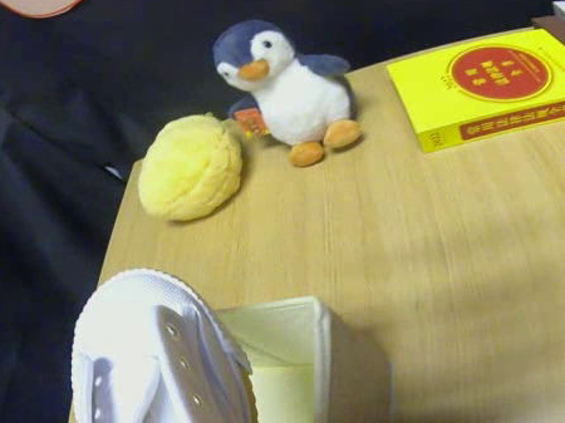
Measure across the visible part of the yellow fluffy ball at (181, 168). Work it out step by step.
True span ≈ 14.9 cm
Edges: (136, 168), (244, 168)
Apparent span = 244 - 136 = 108 px
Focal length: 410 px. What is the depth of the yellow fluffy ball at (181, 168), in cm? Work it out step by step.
Depth = focal length · true span / apparent span = 410 · 14.9 / 108 = 56.6 cm
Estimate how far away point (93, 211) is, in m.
1.03
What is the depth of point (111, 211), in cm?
105.5
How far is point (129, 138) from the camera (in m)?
0.95
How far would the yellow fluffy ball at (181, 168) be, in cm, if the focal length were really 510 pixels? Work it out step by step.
Depth = focal length · true span / apparent span = 510 · 14.9 / 108 = 70.4 cm
